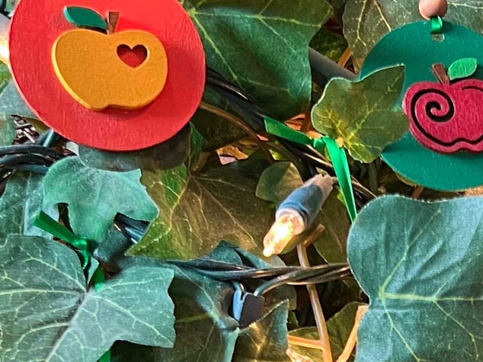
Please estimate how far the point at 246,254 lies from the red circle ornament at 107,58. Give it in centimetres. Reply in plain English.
roughly 10.6 centimeters
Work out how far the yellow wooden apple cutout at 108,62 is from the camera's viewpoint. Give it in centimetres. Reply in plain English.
Estimated at 62.3 centimeters.
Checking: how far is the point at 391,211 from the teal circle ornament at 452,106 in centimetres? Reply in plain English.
6.1 centimeters
